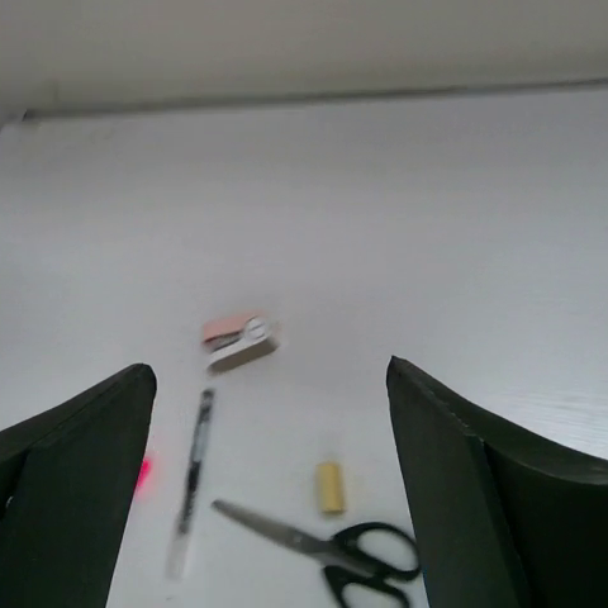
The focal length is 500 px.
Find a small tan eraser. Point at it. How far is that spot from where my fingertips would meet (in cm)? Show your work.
Where the fingertips would meet: pixel (269, 372), depth ≈ 14.9 cm
Small tan eraser: pixel (328, 471), depth ≈ 35.0 cm
Forward = object depth - fingertip depth = 35.0 - 14.9 = 20.1 cm
Right of the fingertips ≈ 3.4 cm
Down from the fingertips ≈ 9.6 cm
Total distance = sqrt(forward^2 + right^2 + down^2) = sqrt(20.1^2 + 3.4^2 + 9.6^2) = 22.5 cm
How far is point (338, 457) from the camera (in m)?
0.37
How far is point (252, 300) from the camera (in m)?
0.45
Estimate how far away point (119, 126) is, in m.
0.62
